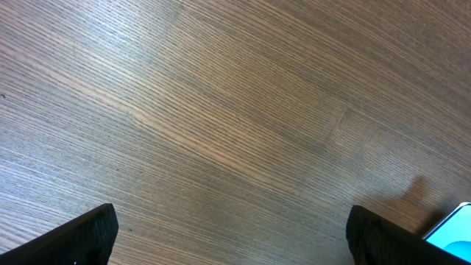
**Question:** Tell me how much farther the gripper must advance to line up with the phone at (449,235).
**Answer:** 0.102 m or so.

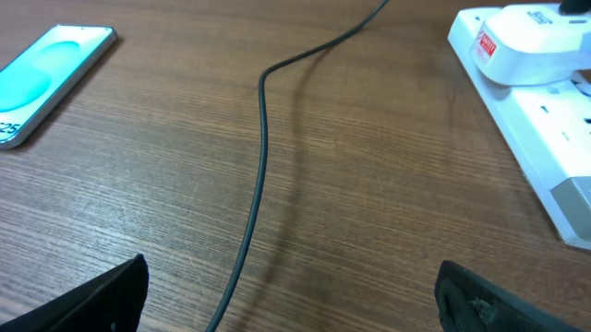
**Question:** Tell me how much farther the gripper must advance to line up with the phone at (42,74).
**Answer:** 0.177 m or so.

